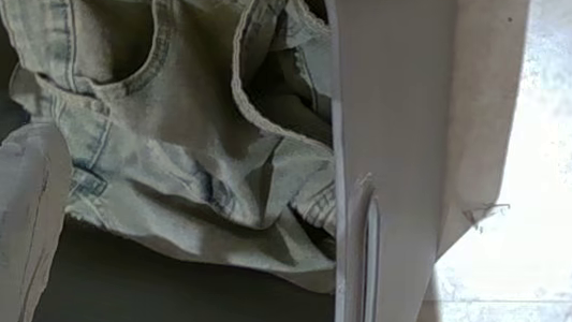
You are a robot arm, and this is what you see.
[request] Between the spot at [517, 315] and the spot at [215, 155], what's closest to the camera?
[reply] The spot at [215, 155].
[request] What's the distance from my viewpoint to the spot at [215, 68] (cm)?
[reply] 42.8 centimetres.
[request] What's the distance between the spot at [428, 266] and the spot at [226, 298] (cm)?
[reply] 14.4 centimetres.
